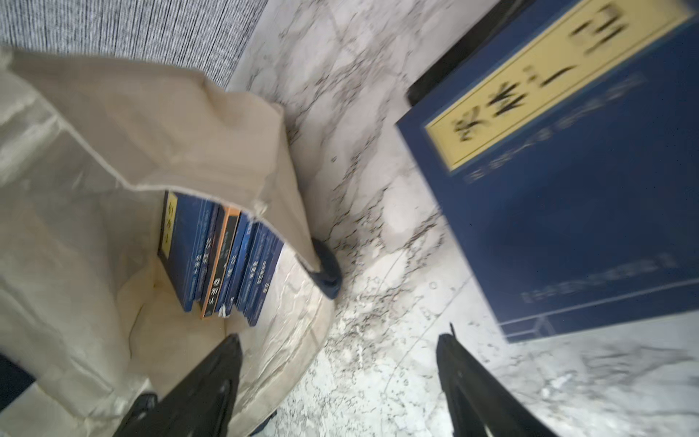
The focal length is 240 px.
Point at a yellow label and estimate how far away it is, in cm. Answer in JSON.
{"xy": [603, 31], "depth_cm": 8.9}
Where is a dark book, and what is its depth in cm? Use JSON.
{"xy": [226, 231], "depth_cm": 27.2}
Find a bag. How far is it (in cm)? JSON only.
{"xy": [69, 287], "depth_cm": 22.4}
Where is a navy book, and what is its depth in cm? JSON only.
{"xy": [552, 137], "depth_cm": 10.0}
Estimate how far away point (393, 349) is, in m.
0.218
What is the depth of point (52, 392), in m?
0.197
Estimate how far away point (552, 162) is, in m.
0.099
